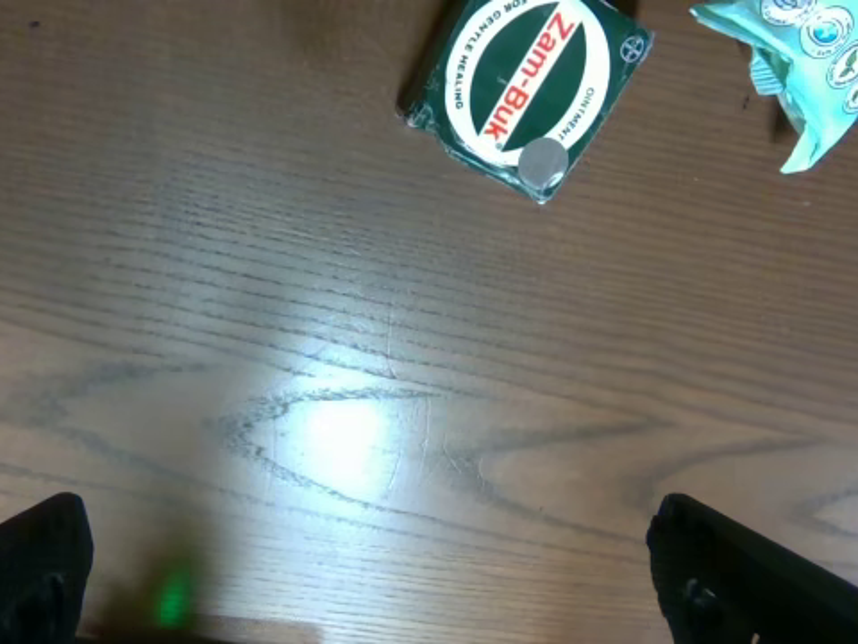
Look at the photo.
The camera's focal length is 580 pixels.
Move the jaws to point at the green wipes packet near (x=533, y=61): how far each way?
Correction is 5.3 centimeters to the right and 6.6 centimeters up.

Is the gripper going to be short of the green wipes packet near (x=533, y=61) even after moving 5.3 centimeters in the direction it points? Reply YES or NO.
YES.

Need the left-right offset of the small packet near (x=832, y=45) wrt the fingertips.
14.1 centimeters to the right.

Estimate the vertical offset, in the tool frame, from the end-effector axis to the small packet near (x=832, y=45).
Estimate: 7.1 centimeters up.

